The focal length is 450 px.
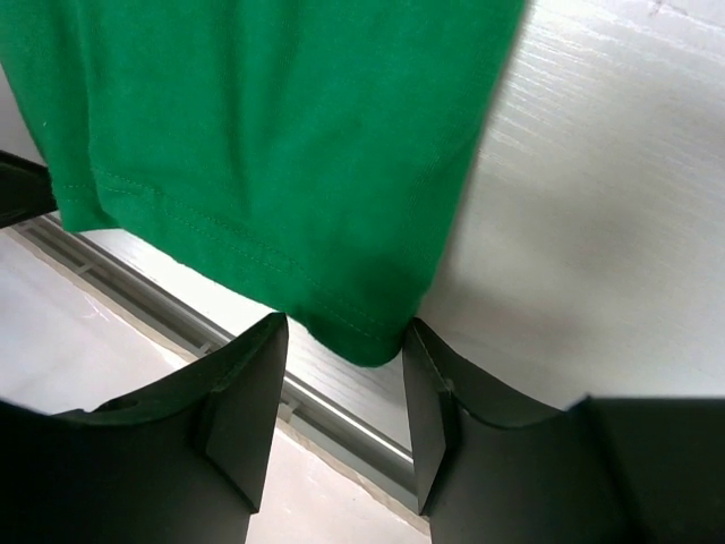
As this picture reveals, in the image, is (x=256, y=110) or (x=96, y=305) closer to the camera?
(x=256, y=110)

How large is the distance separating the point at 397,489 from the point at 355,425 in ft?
0.12

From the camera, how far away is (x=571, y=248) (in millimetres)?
112

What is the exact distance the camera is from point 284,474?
243 mm

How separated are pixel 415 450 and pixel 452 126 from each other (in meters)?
0.09

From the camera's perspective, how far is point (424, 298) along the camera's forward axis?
143mm

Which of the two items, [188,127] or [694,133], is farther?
[188,127]

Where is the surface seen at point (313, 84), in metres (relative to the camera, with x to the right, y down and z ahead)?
(-0.014, -0.055, 0.124)

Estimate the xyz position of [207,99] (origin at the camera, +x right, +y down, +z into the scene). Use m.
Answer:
(-0.051, -0.059, 0.145)

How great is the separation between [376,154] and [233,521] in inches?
3.79

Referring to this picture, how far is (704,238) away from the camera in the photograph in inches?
3.84

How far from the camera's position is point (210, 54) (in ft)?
0.45

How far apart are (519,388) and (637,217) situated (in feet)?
0.21

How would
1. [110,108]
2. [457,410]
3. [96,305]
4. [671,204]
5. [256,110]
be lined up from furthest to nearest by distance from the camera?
1. [96,305]
2. [110,108]
3. [256,110]
4. [671,204]
5. [457,410]

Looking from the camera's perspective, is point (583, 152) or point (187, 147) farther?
point (187, 147)

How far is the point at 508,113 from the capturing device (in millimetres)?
105

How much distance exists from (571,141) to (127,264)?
8.41 inches

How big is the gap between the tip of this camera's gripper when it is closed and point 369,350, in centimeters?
1.5

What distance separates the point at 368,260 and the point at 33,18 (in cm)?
15.2

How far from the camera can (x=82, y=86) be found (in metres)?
0.17

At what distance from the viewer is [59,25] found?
160mm

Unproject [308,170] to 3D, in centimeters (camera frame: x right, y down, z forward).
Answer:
(-1.7, -3.4, 13.9)

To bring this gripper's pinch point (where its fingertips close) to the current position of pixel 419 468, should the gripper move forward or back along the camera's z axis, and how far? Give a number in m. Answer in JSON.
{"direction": "back", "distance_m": 0.037}

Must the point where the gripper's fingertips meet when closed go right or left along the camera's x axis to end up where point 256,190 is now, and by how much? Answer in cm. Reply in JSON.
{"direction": "left", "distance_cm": 3.0}

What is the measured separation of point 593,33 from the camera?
3.56 inches

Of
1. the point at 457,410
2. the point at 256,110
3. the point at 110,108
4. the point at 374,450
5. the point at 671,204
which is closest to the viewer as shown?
the point at 457,410

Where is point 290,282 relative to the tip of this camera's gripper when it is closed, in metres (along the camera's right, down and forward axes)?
(-0.020, -0.015, 0.013)
